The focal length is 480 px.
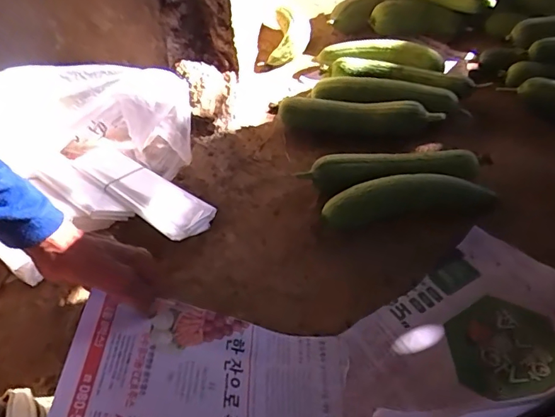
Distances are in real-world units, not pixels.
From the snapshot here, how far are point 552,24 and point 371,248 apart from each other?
1.667 feet

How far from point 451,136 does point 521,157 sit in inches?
3.88

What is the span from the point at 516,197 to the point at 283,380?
1.270 ft

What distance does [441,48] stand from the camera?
0.876m

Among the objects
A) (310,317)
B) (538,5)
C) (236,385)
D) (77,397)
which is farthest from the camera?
(538,5)

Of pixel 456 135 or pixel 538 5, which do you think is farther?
pixel 538 5

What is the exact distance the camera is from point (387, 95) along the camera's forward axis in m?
0.708

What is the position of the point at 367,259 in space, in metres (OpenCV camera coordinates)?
(0.105, 0.060, 0.565)

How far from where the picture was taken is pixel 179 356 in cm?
45.6

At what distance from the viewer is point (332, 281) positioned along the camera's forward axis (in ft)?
1.832

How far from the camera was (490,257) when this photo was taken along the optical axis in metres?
0.560

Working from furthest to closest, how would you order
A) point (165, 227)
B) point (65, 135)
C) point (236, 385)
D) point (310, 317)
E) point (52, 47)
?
point (52, 47)
point (65, 135)
point (165, 227)
point (310, 317)
point (236, 385)

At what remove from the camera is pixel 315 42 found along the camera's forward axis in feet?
2.998

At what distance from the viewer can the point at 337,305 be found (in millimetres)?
543

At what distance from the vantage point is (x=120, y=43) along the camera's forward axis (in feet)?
2.469

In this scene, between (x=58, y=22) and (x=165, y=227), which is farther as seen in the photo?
(x=58, y=22)

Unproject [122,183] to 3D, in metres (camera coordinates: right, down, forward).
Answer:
(-0.216, -0.034, 0.655)

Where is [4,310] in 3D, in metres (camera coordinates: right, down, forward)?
(-0.329, 0.122, 0.562)

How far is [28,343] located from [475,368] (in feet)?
1.607

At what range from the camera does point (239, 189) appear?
66.8 centimetres

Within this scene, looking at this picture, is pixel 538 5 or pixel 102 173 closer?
pixel 102 173

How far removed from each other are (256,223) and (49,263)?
10.76 inches

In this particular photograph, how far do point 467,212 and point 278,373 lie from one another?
0.307 m
